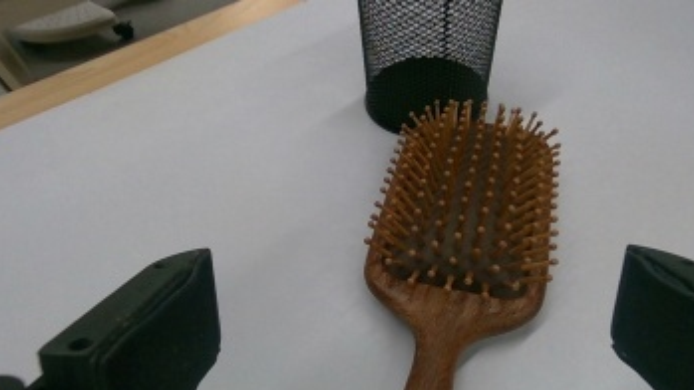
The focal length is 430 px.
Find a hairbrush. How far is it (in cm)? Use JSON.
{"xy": [466, 239], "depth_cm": 19.1}
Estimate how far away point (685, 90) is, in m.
0.279
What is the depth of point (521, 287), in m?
0.184
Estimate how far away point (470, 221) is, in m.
0.196
